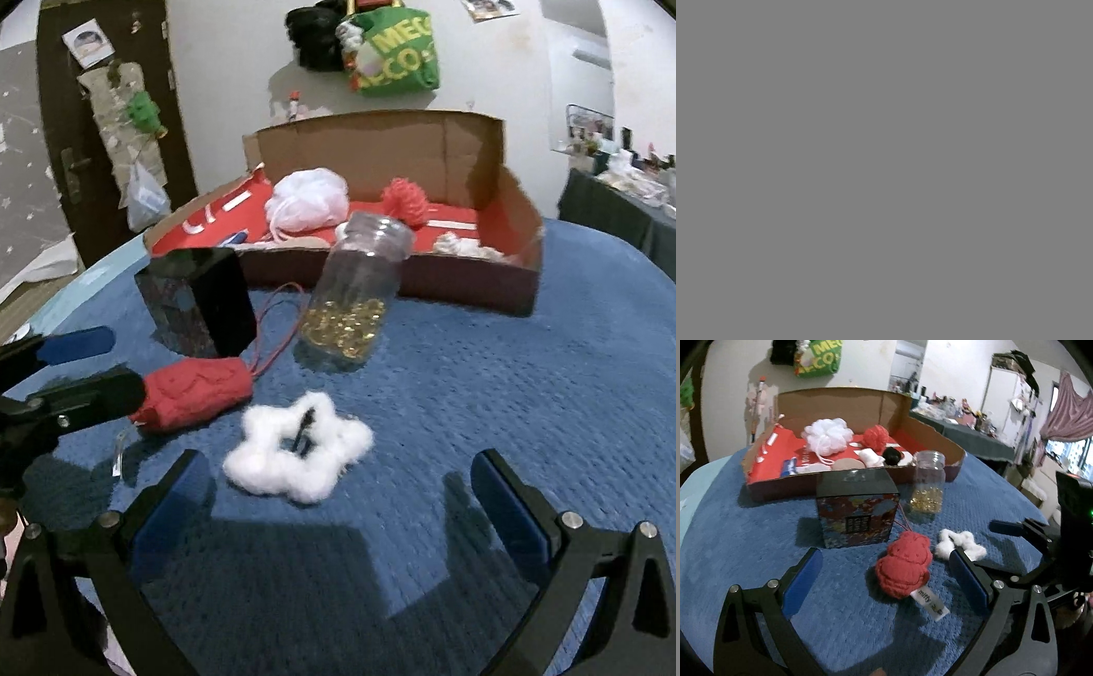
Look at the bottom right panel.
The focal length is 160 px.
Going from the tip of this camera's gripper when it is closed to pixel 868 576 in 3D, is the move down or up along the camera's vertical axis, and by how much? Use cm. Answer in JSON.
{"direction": "down", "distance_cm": 3.0}

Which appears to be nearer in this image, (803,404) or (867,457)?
(867,457)

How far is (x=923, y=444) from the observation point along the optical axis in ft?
1.181

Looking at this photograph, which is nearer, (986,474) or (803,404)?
(803,404)

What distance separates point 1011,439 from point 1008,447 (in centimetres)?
54.7

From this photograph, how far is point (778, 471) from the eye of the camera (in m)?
0.214

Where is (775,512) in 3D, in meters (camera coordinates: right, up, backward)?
(-0.137, -0.010, -0.166)

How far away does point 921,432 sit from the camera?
358mm

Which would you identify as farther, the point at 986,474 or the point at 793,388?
the point at 793,388

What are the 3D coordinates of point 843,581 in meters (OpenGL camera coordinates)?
(-0.036, -0.067, -0.125)

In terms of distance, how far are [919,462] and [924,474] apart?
0.064 feet

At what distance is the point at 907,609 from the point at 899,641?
2.9 centimetres

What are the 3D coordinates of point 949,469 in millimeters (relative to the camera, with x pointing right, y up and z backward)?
(114, 63, -261)

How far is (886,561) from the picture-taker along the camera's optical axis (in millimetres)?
123

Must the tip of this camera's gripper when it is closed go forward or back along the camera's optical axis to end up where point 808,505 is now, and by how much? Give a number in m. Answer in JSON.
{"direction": "forward", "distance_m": 0.056}

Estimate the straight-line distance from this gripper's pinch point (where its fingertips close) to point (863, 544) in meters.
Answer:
0.036

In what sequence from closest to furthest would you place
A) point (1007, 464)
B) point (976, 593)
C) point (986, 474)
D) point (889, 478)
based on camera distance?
1. point (976, 593)
2. point (889, 478)
3. point (986, 474)
4. point (1007, 464)

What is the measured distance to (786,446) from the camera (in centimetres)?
27.6

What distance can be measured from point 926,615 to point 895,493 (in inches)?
4.26

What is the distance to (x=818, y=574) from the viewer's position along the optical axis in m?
0.124

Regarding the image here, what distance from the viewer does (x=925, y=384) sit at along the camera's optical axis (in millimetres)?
1156

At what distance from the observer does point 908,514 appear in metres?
0.207

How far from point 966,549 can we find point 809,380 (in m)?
1.349

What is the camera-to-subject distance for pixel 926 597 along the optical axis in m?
0.101

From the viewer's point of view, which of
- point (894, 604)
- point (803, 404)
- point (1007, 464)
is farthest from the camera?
point (1007, 464)

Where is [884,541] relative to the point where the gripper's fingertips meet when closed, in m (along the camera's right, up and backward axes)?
(0.000, -0.004, -0.036)

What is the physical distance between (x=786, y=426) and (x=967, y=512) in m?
0.447
